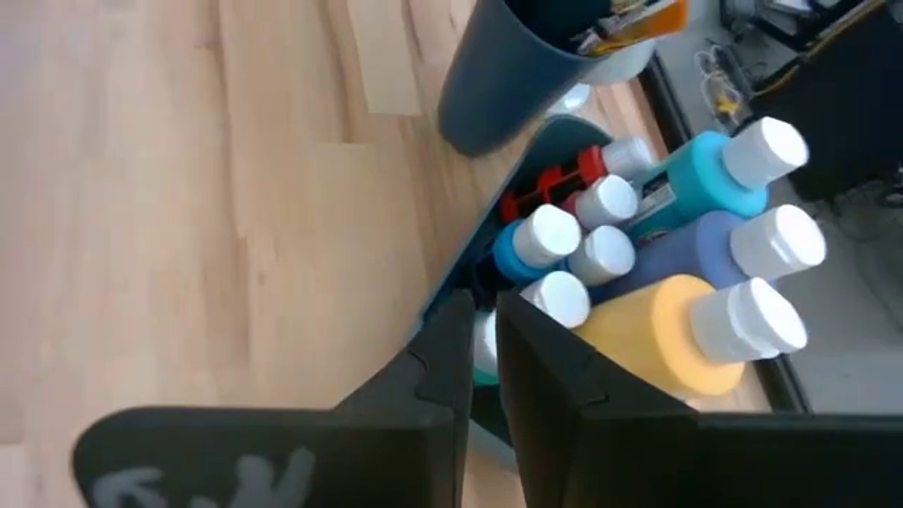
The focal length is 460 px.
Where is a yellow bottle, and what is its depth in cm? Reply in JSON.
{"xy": [682, 330], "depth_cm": 17.6}
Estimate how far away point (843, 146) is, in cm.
187.3
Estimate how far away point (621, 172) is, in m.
0.274
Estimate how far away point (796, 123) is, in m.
1.991
